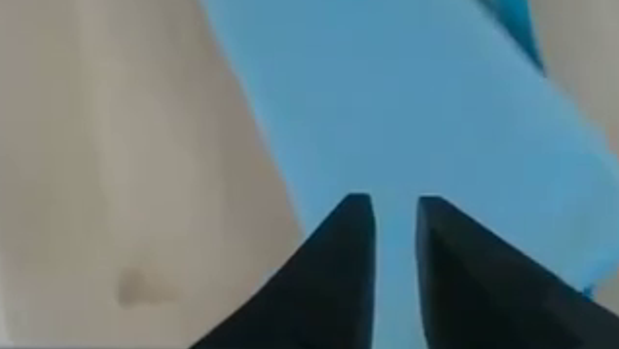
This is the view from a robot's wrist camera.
camera to pixel column 230, row 78 distance pls
I need it in millimetres. Use a full sentence.
From the viewpoint of this photo, pixel column 230, row 78 is 224 millimetres away.
Is pixel column 156, row 188 nearer to the camera than pixel column 493, row 135, or the other way round? Use a full sentence.
For pixel column 493, row 135 versus pixel column 156, row 188, closer to the camera is pixel column 493, row 135.
Is pixel column 113, row 195 further away from the camera than pixel column 400, row 127? Reply YES or NO.
YES.
What depth would a depth sensor at the camera report for pixel column 263, row 112? I need it in millimetres. Use a full sentence.
The z-distance from the camera to pixel column 263, row 112 is 210 millimetres.
What's the range from the camera to pixel column 248, row 125? I need it in millimetres. Use a full sentence.
From where the picture was taken, pixel column 248, row 125 is about 222 millimetres away.
Can you estimate how far pixel column 248, row 125 is from pixel column 156, row 188? I need it in millimetres. Use a full sentence.
The real-world distance between pixel column 156, row 188 and pixel column 248, row 125 is approximately 40 millimetres.
Estimate, in the real 3D scene, the distance from pixel column 230, row 78 to pixel column 400, row 127. I need it in millimetres. Use a full sentence.
As the crow flies, pixel column 230, row 78 to pixel column 400, row 127 is 65 millimetres.
Q: distance between pixel column 113, row 195 and pixel column 263, row 112? I need it in millimetres. Use a full sentence.
The distance of pixel column 113, row 195 from pixel column 263, row 112 is about 66 millimetres.
